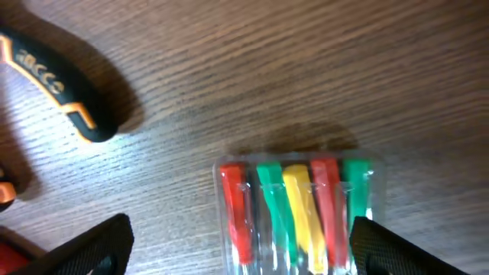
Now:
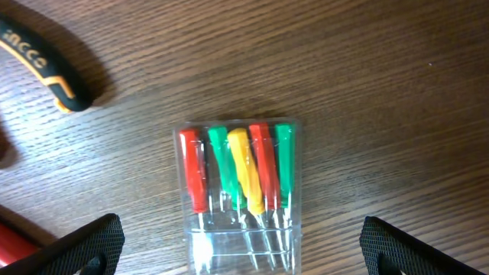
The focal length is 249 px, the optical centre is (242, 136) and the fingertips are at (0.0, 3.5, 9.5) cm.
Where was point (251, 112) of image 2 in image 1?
[311, 141]
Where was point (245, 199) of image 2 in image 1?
[305, 256]
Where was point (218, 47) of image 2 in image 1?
[268, 59]
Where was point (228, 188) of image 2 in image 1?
[283, 243]
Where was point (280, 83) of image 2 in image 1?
[350, 103]
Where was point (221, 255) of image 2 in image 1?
out of view
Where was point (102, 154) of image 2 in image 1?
[130, 188]
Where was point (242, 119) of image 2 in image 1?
[301, 152]
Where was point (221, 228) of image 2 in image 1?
out of view
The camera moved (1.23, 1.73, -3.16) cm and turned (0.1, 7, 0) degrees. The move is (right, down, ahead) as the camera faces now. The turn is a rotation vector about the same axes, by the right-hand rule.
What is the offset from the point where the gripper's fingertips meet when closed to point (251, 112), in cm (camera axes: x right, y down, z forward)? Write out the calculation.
In image 1: (311, 141)
Lens distortion: small
With the camera's turn undone = (311, 141) rotated by (-0.1, -7, 0) degrees = (279, 141)
Shift in y = 141 − 112 = 29 px
Pixels from centre = 141 − 136 = 5 px
Depth = (focal length × move down − pixels from centre × move ahead) / shift = (249 × 1.73 − 5 × (-3.16)) / 29 = (430.77 − (-15.8)) / 29 = 446.57 / 29 = 15.4 cm
Right of the camera = (x − centre x) × depth / focal length = (251 − 242) × 15.4 / 249 = 0.6 cm
Down from the camera = (y − centre y) × depth / focal length = (112 − 136) × 15.4 / 249 = -1.5 cm
Offset = (right, down, depth) − fingertips = (0.6, -1.5, 15.4) − (0.0, 3.5, 9.5) = (0.6, -5.0, 5.9) cm
Would closing now pinch that exact spot? no
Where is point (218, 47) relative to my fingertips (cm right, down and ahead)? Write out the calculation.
In image 1: (268, 59)
Lens distortion: small
With the camera's turn undone = (268, 59) rotated by (-0.1, -7, 0) degrees = (237, 60)
Shift in x = 237 − 218 = 19 px
Pixels from centre = 237 − 242 = -5 px
Depth = (focal length × move right − pixels from centre × move ahead) / shift = (249 × 1.23 − (-5) × (-3.16)) / 19 = (306.27 − 15.8) / 19 = 290.47 / 19 = 15.3 cm
Right of the camera = (x − centre x) × depth / focal length = (218 − 242) × 15.3 / 249 = -1.5 cm
Down from the camera = (y − centre y) × depth / focal length = (47 − 136) × 15.3 / 249 = -5.5 cm
Offset = (right, down, depth) − fingertips = (-1.5, -5.5, 15.3) − (0.0, 3.5, 9.5) = (-1.5, -9.0, 5.8) cm
Would closing now pinch that exact spot? no
